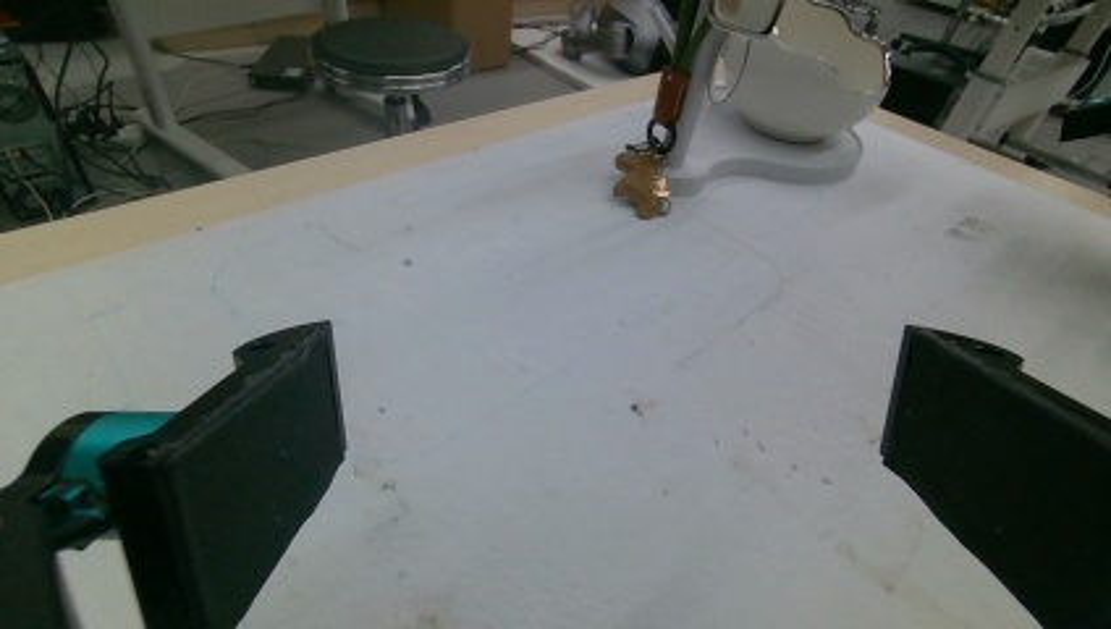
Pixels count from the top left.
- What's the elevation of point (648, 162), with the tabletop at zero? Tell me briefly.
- It's 20 millimeters up.
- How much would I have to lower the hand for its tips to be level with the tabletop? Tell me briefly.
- I'd estimate 126 millimeters.
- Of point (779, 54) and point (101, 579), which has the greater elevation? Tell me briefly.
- Point (779, 54) is higher.
